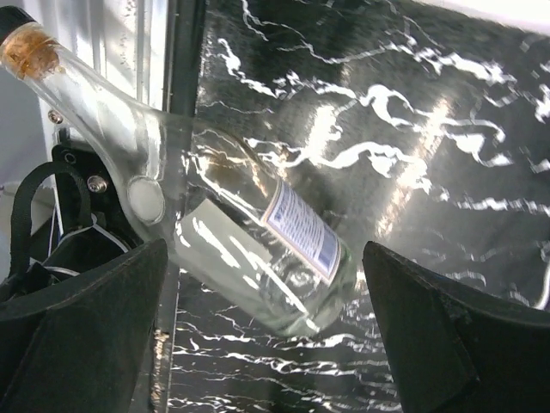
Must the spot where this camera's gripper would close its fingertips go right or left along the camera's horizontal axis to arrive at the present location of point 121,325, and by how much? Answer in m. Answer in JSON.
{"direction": "left", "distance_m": 0.044}

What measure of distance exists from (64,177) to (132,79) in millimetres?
102

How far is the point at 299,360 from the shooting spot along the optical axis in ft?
1.300

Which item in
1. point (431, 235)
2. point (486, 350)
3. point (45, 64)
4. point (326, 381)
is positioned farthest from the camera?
point (326, 381)

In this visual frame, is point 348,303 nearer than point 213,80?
No

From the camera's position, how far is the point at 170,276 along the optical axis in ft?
1.094

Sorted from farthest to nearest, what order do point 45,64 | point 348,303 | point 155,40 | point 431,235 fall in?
point 348,303
point 431,235
point 155,40
point 45,64

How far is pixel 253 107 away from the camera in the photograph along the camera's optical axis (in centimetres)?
23.5

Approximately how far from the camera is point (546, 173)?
25.1cm

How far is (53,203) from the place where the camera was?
0.941 feet

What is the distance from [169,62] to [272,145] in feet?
0.296

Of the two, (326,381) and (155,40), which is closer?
(155,40)

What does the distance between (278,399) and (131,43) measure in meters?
0.441

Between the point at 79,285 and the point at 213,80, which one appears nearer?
the point at 79,285

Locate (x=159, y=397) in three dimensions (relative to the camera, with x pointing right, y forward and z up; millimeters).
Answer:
(-154, 469, -265)

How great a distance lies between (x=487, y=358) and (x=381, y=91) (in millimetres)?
194

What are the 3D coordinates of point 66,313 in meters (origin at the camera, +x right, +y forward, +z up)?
(-0.046, 0.076, -0.024)

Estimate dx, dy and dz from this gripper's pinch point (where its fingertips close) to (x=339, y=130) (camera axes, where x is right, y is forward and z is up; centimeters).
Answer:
(5.3, 9.2, 7.5)

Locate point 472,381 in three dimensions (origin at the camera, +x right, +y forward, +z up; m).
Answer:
(0.044, 0.072, -0.037)

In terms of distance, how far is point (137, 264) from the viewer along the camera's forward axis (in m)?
0.117

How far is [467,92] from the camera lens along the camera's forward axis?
0.222 meters

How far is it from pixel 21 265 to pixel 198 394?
0.316 metres

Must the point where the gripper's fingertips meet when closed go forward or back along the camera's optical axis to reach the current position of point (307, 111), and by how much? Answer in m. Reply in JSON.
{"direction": "forward", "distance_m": 0.085}

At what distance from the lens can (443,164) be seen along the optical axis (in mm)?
251

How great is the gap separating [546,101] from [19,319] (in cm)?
29.8

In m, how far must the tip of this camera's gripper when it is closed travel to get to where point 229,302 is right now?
0.215

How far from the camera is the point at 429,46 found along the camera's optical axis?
208 mm
